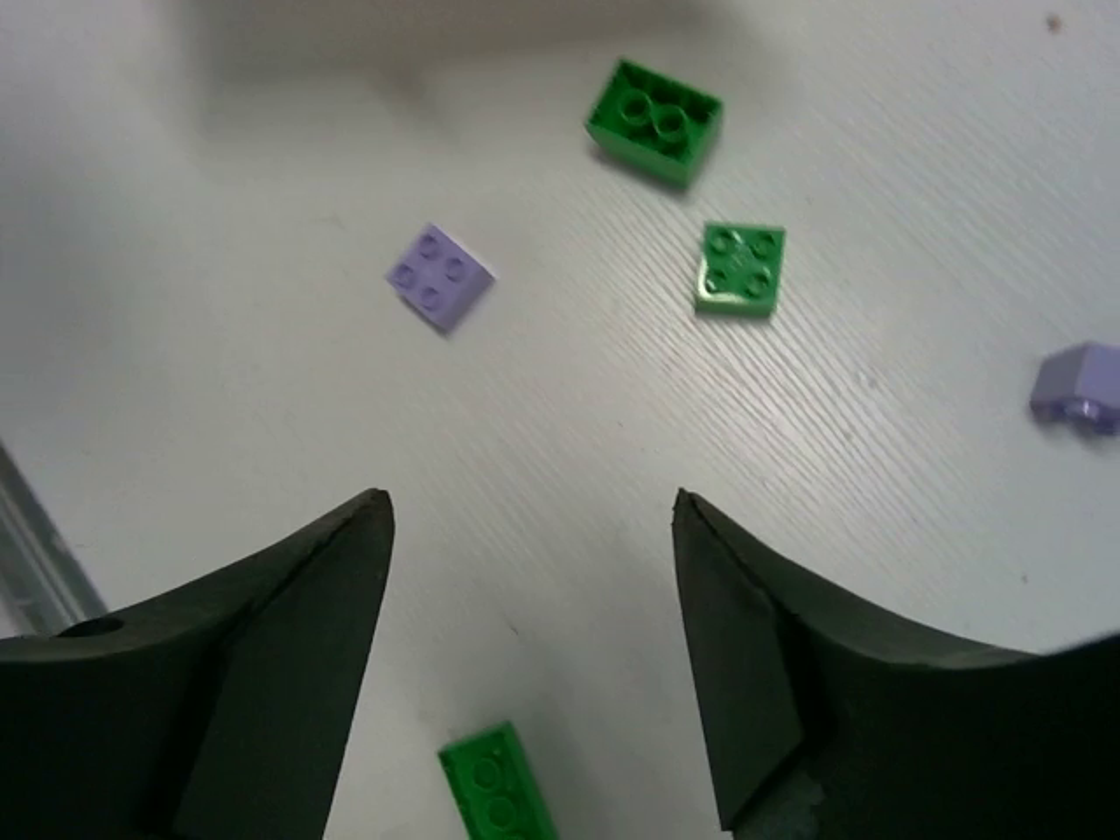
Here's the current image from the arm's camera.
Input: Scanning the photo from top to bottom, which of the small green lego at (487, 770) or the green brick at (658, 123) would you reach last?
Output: The small green lego.
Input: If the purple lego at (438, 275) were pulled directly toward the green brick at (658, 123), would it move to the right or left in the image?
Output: Right.
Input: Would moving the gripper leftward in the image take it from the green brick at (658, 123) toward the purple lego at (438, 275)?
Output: Yes.
